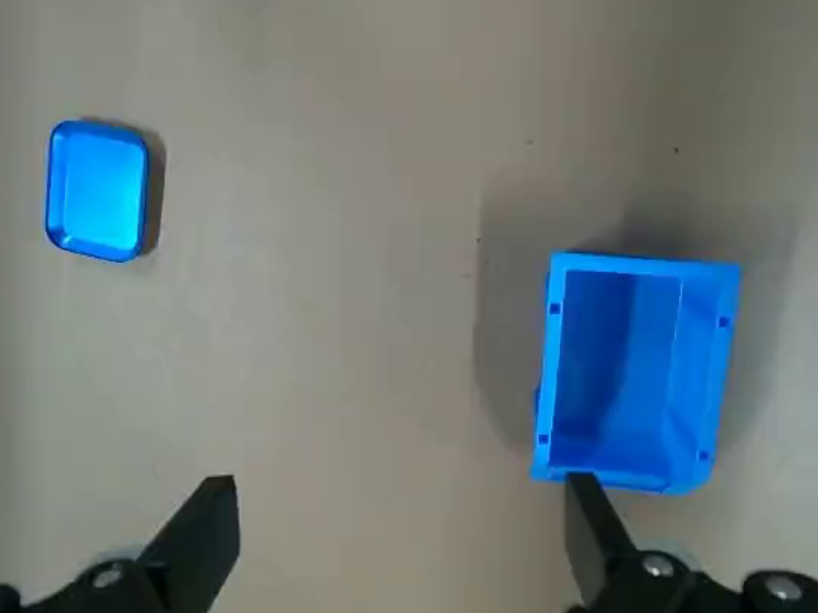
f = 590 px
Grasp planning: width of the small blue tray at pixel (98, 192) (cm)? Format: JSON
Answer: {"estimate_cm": 8.6}
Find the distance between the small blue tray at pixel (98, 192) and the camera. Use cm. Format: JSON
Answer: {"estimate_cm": 48.1}
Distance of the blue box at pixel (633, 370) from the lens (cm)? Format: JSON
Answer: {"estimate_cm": 44.3}
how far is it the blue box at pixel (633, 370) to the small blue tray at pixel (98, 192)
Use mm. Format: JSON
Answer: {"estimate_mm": 453}
